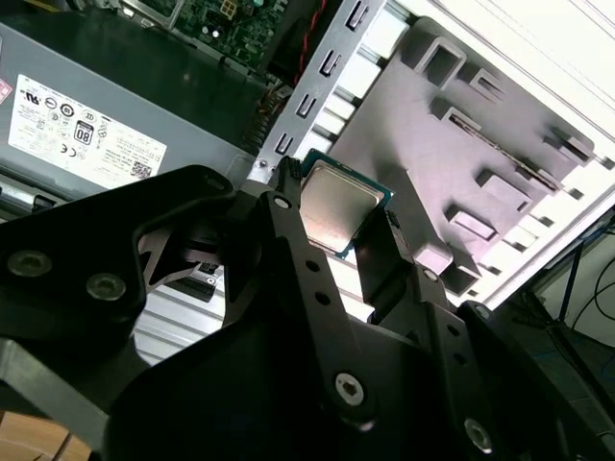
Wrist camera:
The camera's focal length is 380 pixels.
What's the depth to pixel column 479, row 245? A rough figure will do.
43 cm
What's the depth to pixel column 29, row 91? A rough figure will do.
19 cm
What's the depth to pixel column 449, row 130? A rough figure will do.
36 cm
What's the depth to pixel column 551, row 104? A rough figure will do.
35 cm
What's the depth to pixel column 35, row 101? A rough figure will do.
20 cm
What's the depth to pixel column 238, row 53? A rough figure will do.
31 cm
